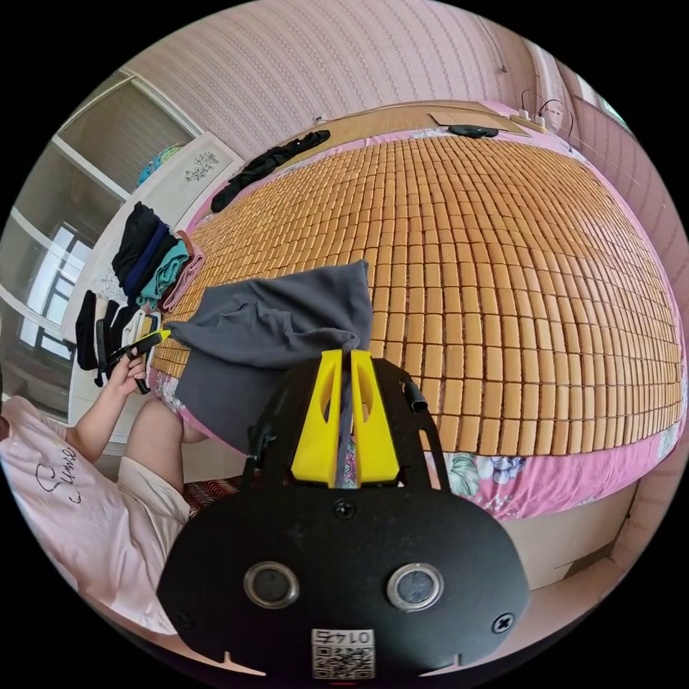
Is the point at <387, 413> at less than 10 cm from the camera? yes
